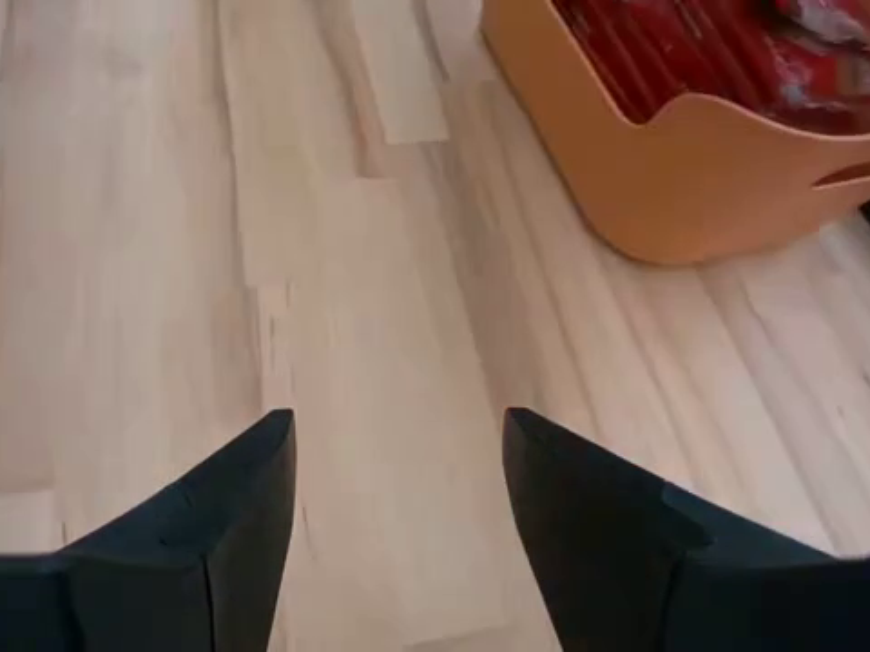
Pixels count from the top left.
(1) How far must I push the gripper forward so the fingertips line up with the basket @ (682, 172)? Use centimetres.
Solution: 17.8
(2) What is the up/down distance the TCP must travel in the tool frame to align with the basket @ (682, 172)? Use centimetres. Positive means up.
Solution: +2.9
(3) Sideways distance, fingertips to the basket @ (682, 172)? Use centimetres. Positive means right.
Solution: +14.1
